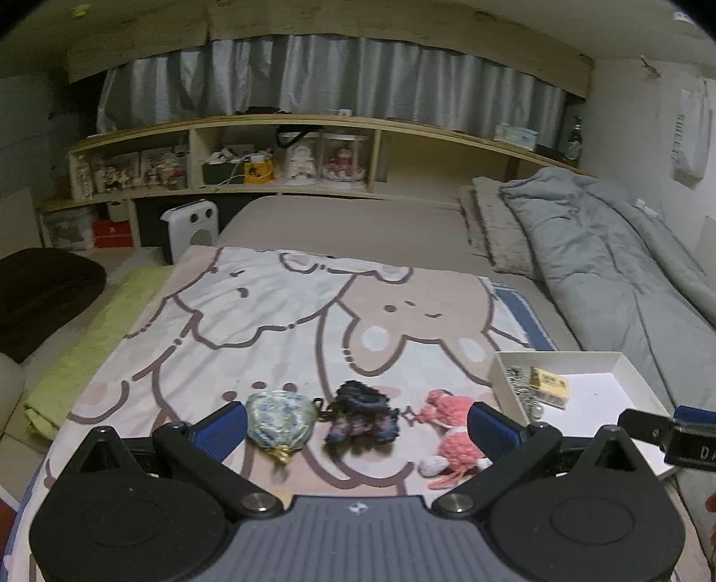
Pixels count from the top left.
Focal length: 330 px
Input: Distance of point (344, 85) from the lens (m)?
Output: 1.16 metres
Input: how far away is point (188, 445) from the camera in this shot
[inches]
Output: 3 inches
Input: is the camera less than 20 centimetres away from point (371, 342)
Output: no
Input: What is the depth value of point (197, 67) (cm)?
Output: 103 centimetres
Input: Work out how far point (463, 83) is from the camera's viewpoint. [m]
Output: 1.11 metres
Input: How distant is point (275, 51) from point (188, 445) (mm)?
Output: 1598 millimetres
